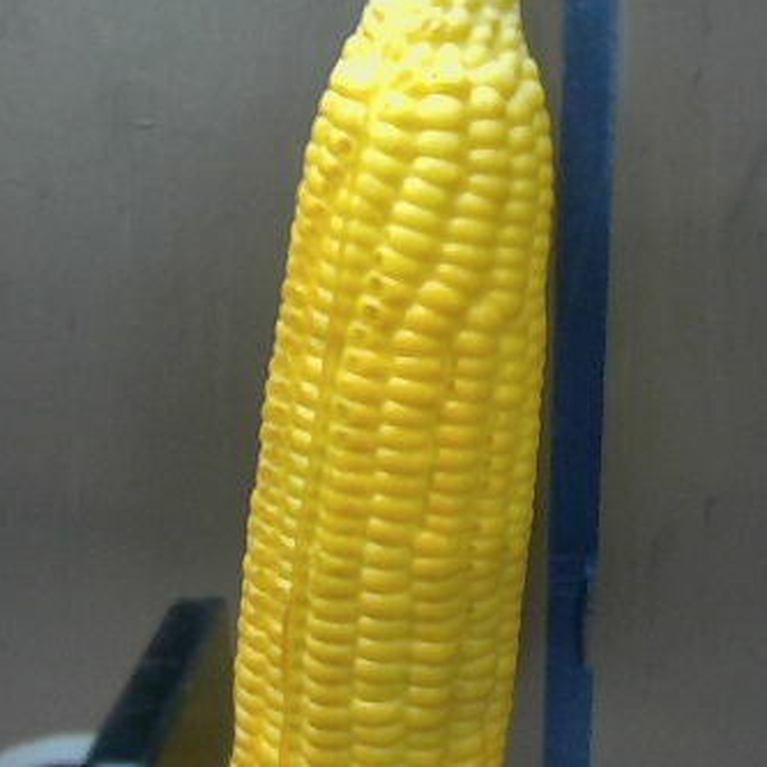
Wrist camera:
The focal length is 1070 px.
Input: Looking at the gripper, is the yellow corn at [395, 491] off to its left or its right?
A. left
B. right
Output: A
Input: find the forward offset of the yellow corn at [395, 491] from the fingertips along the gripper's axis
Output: 0.9 centimeters
